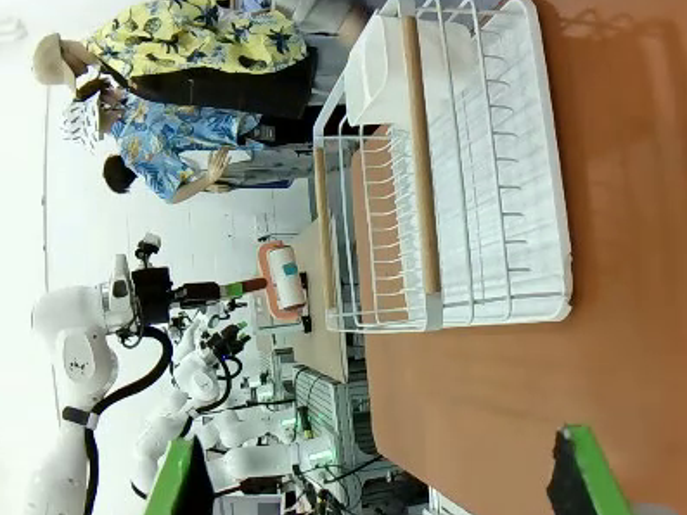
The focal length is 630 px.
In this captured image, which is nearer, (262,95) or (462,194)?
(462,194)

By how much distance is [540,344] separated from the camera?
2.045 ft

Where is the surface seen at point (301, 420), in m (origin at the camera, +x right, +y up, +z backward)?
(-0.204, -0.778, -2.922)

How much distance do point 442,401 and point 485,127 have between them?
42.1 centimetres

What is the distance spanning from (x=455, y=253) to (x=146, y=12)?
1275 millimetres

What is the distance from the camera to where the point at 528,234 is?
625 mm

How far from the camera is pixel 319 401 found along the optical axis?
2.59m

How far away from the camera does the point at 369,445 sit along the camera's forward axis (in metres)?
2.29

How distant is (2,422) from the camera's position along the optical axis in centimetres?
346.6

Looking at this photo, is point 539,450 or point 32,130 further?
point 32,130

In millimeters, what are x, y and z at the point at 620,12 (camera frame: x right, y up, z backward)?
(225, 206, -457)

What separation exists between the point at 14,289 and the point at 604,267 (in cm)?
387.2

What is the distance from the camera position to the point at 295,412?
119.80 inches

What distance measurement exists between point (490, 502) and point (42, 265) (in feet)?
11.85

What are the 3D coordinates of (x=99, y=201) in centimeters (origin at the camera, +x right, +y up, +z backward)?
(-157.0, 37.2, -382.3)

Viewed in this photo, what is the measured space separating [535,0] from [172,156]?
1899 millimetres

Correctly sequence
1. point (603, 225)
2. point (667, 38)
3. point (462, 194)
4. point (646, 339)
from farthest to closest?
point (462, 194) > point (603, 225) > point (646, 339) > point (667, 38)

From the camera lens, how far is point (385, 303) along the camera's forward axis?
3.896 feet

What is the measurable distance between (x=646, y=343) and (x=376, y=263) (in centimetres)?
78.7

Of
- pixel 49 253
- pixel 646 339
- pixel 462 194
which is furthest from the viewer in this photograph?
pixel 49 253

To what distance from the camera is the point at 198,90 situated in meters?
1.81

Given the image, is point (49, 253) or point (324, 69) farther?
point (49, 253)

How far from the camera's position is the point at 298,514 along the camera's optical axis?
252.6 cm
